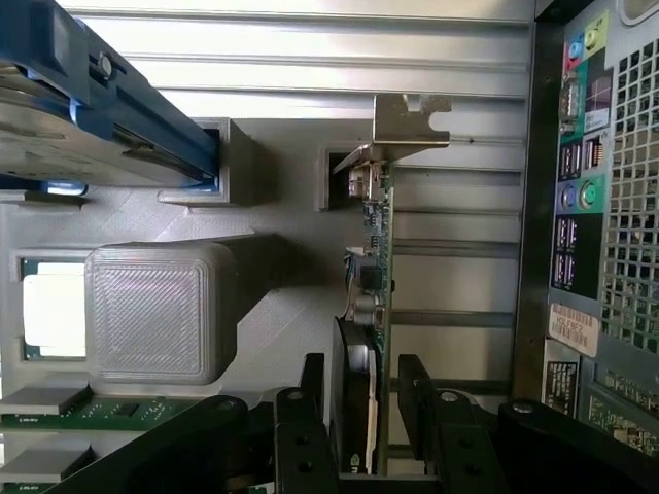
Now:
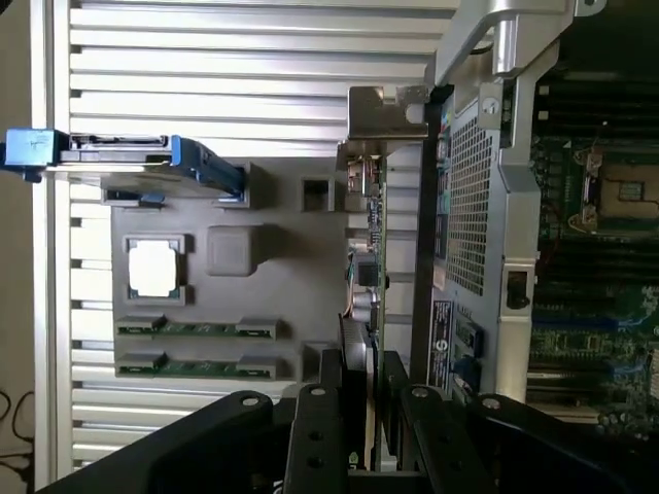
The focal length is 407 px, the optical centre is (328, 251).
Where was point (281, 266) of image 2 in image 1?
[286, 302]
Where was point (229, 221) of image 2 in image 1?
[195, 228]
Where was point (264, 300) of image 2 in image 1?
[257, 359]
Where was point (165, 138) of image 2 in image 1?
out of view
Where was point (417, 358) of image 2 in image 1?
hidden
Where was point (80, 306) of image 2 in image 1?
out of view
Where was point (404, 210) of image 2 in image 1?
[492, 208]
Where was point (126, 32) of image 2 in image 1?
out of view
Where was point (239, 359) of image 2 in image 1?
hidden
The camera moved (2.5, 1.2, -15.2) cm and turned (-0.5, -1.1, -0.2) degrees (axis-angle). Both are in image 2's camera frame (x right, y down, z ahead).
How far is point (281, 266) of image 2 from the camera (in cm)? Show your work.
In image 1: (286, 302)
Lens distortion: small
With the camera's turn undone = (286, 302) rotated by (0.5, 1.1, 0.2) degrees = (294, 298)
Shift in y = 298 - 266 = 32 px
Pixels from centre = 298 - 251 = 47 px
Depth = (focal length * move down - pixels from centre * move ahead) / shift = (407 * 1.2 - 47 * (-15.2)) / 32 = (488.4 - (-714.4)) / 32 = 1202.8 / 32 = 37.6 cm
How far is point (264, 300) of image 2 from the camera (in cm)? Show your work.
In image 1: (257, 359)
Lens distortion: small
With the camera's turn undone = (257, 359) rotated by (0.5, 1.1, 0.2) degrees = (265, 355)
Shift in y = 355 - 300 = 55 px
Pixels from centre = 355 - 251 = 104 px
Depth = (focal length * move down - pixels from centre * move ahead) / shift = (407 * 1.2 - 104 * (-15.2)) / 55 = (488.4 - (-1580.8)) / 55 = 2069.2 / 55 = 37.6 cm
